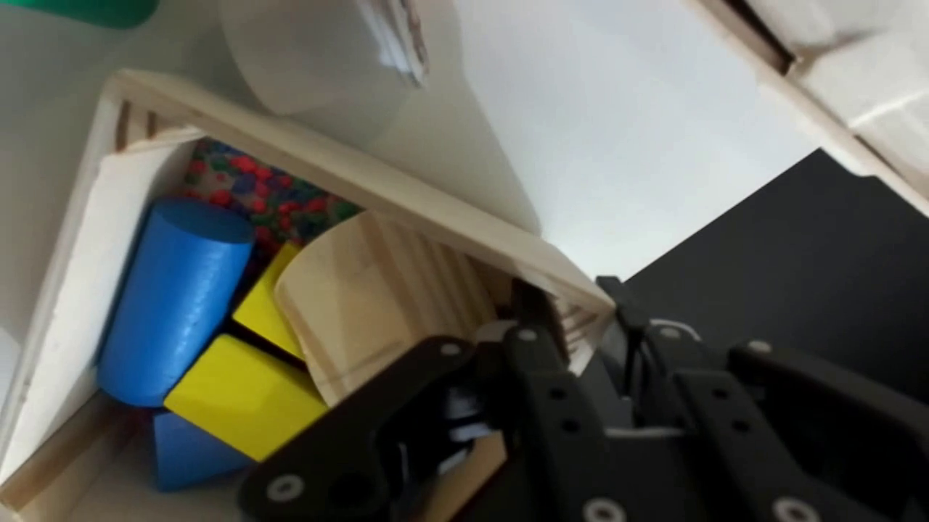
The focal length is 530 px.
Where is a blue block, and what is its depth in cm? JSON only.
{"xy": [194, 455], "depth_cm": 19.5}
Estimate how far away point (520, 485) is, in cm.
8.5
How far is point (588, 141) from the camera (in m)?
0.20
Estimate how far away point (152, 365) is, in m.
0.17
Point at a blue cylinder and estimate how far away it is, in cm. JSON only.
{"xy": [198, 238], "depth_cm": 16.2}
